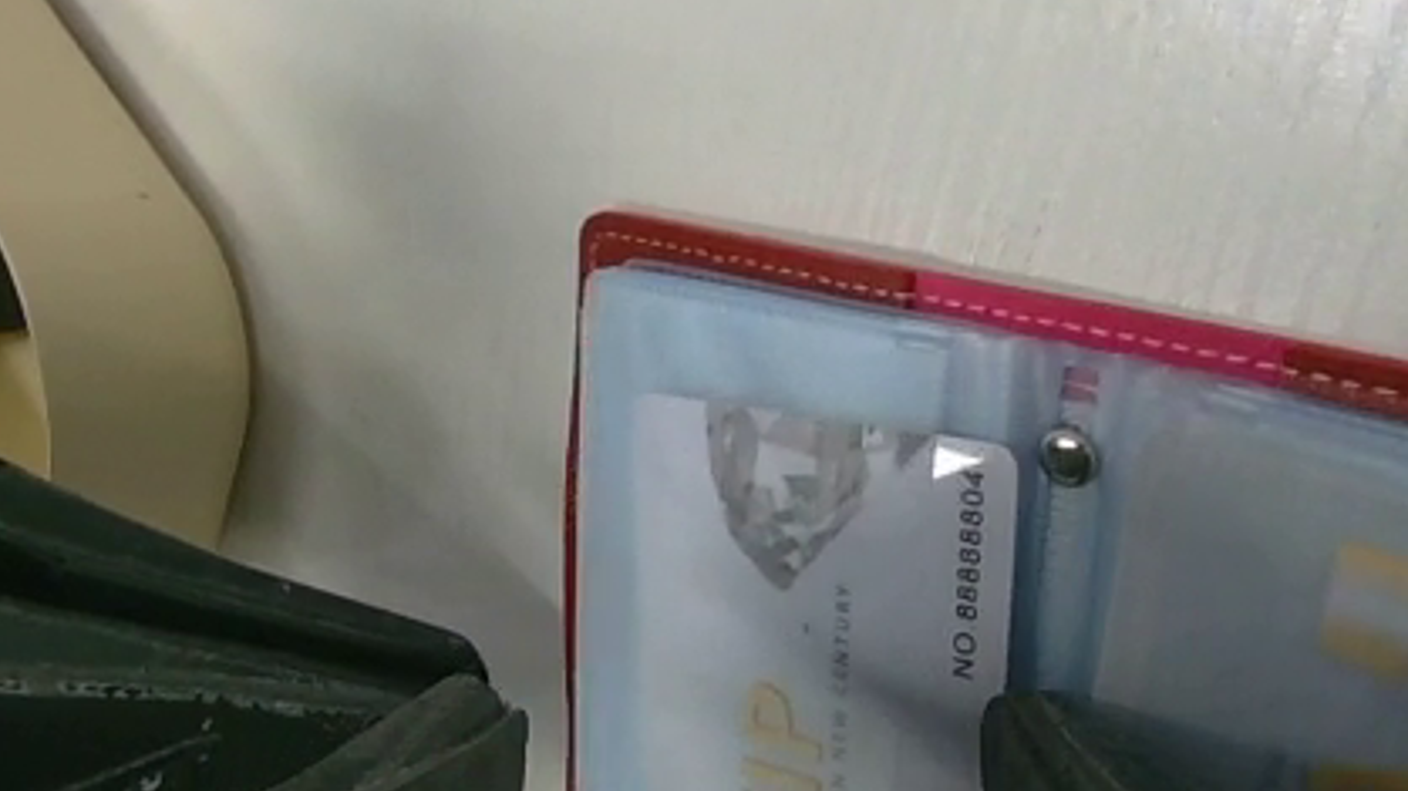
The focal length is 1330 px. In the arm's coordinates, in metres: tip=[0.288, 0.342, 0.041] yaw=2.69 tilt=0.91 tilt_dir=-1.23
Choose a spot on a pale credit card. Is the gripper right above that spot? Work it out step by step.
Pale credit card: at (816, 658)
Spot straight below the gripper: (843, 683)
Offset right in the picture ≈ -0.004 m
Offset up in the picture ≈ 0.002 m
Picture right, in the arm's axes = (cos(yaw), sin(yaw)) = (cos(2.69), sin(2.69)) = (-0.900, 0.436)
Picture up, in the arm's axes = (-sin(yaw), cos(yaw)) = (-0.436, -0.900)
Move = offset right · picture right + offset up · picture up = -0.004 · (-0.900, 0.436) + 0.002 · (-0.436, -0.900) = (0.003, -0.004) m
Target = tip + move = (0.288, 0.342) + (0.003, -0.004) = (0.291, 0.338) m
Distance to move = √(0.003² + (-0.004)²) = 0.005 m
Lined up (within 0.02 m)? 0.005 < 0.02, so yes
